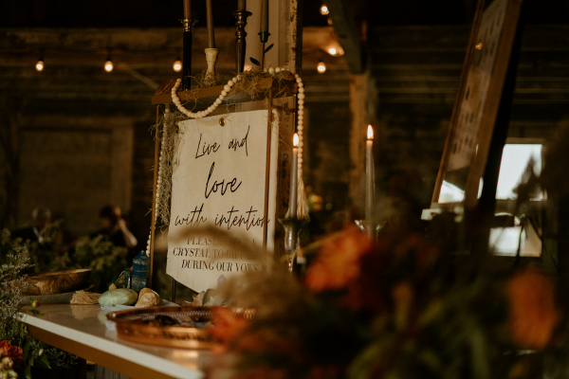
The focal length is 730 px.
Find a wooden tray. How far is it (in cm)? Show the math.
Position in the image: (168, 331)
Edge pixels: (117, 327), (253, 315)
Size in pixels = √((253 − 117)² + (327 − 315)²) = 137 px
True size ≈ 32.2 cm
Distance from the camera = focal length × true size ÷ size in pixels = 730 × 32.2 ÷ 137 = 171.6 cm
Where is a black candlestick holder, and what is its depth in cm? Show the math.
Position in the image: (240, 39)
Edge pixels: (239, 73), (242, 10)
Size in pixels = √((242 − 239)² + (73 − 10)²) = 63 px
True size ≈ 19.4 cm
Distance from the camera = focal length × true size ÷ size in pixels = 730 × 19.4 ÷ 63 = 224.8 cm
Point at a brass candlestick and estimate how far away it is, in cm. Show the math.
Position in the image: (187, 51)
Edge pixels: (186, 88), (188, 18)
Size in pixels = √((188 − 186)² + (88 − 18)²) = 70 px
True size ≈ 23.2 cm
Distance from the camera = focal length × true size ÷ size in pixels = 730 × 23.2 ÷ 70 = 241.9 cm
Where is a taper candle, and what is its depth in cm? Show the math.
Position in the image: (369, 173)
Edge pixels: (368, 220), (370, 125)
Size in pixels = √((370 − 368)² + (220 − 125)²) = 95 px
True size ≈ 24.2 cm
Distance from the camera = focal length × true size ÷ size in pixels = 730 × 24.2 ÷ 95 = 186.0 cm
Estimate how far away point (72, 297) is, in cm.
231.0
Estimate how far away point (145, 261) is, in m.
2.36
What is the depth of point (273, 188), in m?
2.10
